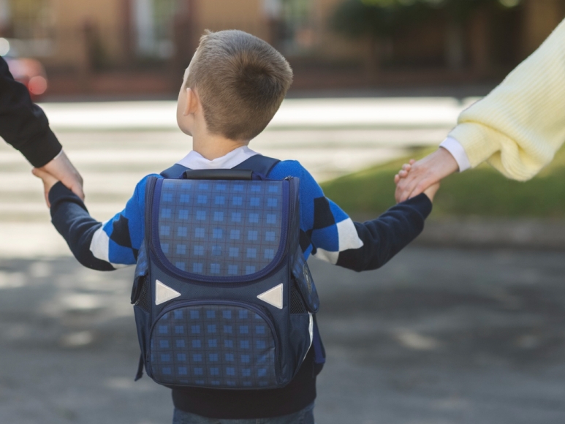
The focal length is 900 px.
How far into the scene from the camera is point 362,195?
7976 millimetres

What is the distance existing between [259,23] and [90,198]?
50.7 ft

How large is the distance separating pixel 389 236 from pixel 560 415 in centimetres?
197

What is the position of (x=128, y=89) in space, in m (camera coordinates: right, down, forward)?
(-4.07, -3.24, 23.70)

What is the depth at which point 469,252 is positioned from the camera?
7054 mm

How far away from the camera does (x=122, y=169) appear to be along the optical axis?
10561 millimetres

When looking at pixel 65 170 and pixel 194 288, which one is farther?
pixel 65 170

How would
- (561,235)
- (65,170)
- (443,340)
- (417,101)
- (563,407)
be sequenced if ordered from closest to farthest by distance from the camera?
1. (65,170)
2. (563,407)
3. (443,340)
4. (561,235)
5. (417,101)

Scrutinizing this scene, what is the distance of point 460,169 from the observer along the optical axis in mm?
2414

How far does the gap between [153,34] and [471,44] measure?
8731 millimetres

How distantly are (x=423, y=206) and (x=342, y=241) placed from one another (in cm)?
34

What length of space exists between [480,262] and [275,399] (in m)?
4.85

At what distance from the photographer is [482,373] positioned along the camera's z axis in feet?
14.0

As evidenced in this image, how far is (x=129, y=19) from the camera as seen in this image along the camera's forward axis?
986 inches

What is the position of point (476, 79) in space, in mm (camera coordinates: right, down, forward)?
(4727, -3243, 22385)

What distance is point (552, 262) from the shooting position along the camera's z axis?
663 cm

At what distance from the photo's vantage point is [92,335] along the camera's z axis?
15.9ft

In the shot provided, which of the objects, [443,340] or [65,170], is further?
[443,340]

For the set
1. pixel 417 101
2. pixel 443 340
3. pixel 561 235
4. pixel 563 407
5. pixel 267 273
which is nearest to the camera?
pixel 267 273

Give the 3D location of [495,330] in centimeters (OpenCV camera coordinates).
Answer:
(114, 63, 491)

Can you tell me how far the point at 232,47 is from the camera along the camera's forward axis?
6.51ft

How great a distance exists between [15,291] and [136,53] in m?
19.8

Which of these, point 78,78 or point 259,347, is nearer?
point 259,347
